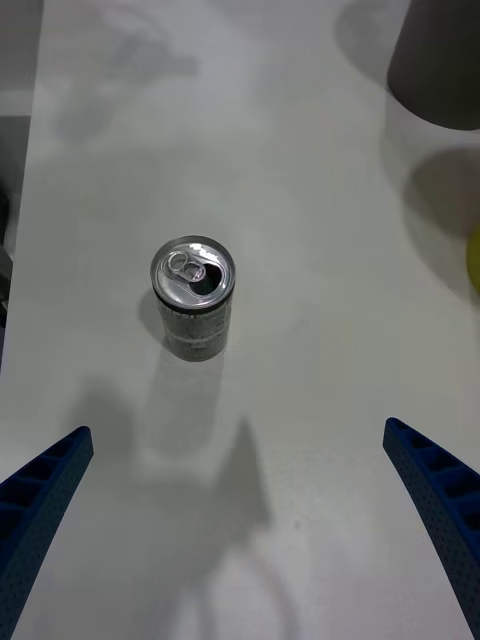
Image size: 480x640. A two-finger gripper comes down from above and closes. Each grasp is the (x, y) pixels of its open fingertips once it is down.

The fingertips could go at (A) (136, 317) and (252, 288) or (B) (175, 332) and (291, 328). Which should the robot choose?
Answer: A

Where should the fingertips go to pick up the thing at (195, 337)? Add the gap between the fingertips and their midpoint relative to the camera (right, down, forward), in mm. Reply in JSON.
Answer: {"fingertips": [[138, 295], [248, 293]], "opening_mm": 72, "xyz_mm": [-28, -19, 262]}

